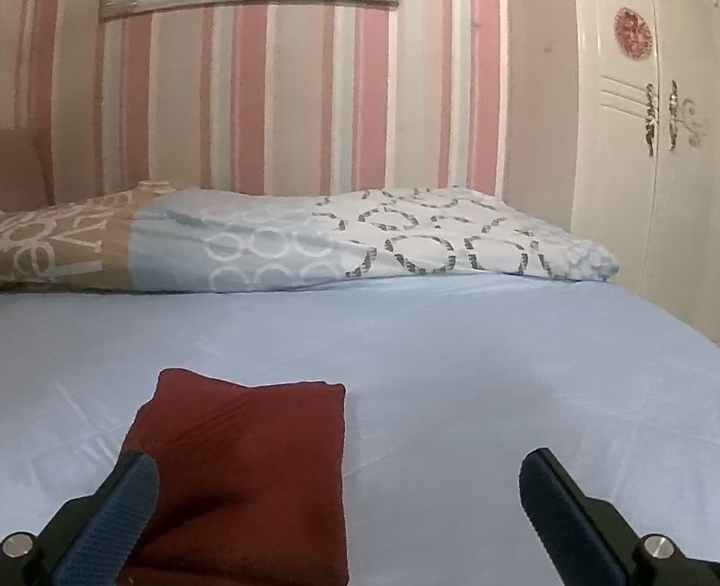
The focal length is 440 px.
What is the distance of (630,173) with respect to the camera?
1376 millimetres

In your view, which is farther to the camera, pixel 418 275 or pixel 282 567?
pixel 418 275

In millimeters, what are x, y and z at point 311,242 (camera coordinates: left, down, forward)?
(108, -115, 989)

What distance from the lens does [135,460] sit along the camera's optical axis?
3.57 inches

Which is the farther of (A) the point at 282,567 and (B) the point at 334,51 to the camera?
(B) the point at 334,51

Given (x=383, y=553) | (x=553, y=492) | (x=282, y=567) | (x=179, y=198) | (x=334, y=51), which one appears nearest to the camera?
(x=553, y=492)

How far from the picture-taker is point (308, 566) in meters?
0.255

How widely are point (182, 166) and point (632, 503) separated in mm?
1932

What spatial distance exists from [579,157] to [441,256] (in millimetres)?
770

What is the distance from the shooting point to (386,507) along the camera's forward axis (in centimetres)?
37.0

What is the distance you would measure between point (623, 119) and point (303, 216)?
1.204 metres

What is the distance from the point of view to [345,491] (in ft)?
1.272

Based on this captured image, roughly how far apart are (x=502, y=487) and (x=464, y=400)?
17.0 cm

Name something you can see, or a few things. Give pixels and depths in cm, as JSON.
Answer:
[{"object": "folded maroon garment", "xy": [247, 487], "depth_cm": 31.9}]

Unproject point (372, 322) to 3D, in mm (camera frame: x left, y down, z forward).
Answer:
(-23, 54, 807)

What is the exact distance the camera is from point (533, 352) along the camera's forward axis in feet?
2.327

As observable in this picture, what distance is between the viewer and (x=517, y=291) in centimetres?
100.1

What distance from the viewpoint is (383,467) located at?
427 millimetres
